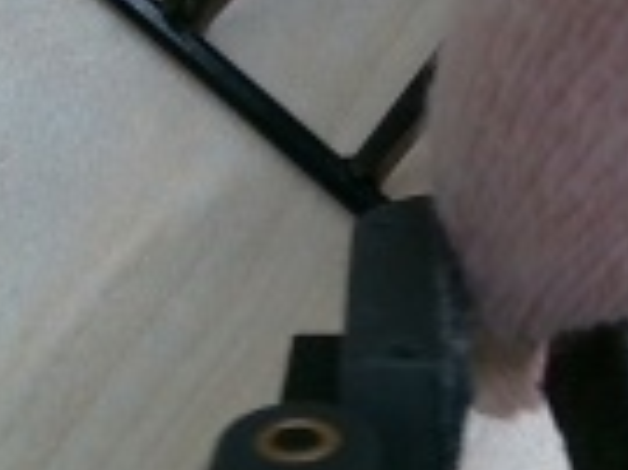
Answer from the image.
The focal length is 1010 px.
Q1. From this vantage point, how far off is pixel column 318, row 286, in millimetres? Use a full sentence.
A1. From where the picture was taken, pixel column 318, row 286 is about 133 millimetres away.

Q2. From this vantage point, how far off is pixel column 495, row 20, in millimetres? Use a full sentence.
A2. From where the picture was taken, pixel column 495, row 20 is about 71 millimetres away.

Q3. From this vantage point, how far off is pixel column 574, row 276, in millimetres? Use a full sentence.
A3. From where the picture was taken, pixel column 574, row 276 is about 76 millimetres away.

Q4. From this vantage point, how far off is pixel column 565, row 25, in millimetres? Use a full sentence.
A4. From where the picture was taken, pixel column 565, row 25 is about 65 millimetres away.

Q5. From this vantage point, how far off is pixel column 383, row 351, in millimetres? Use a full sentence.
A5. From where the picture was taken, pixel column 383, row 351 is about 78 millimetres away.

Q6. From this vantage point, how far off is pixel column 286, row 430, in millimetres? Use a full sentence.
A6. From where the picture was taken, pixel column 286, row 430 is about 74 millimetres away.

